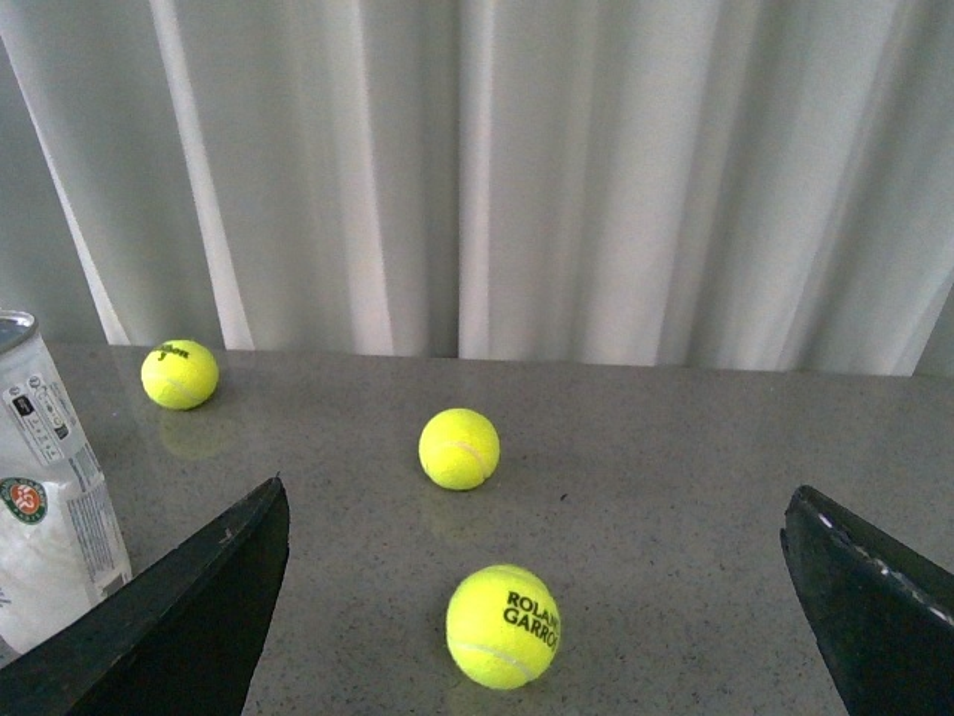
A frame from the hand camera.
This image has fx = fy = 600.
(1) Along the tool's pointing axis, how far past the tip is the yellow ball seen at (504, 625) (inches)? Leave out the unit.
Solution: 5.2
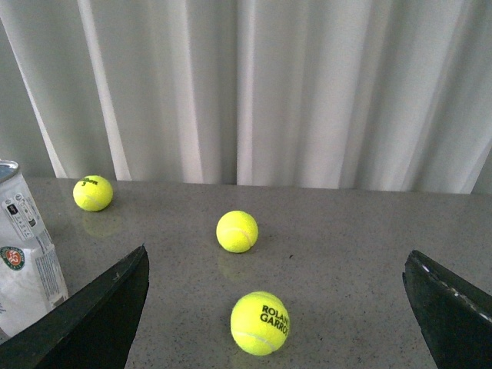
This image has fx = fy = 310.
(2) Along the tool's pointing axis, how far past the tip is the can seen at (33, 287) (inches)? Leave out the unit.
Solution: 5.8
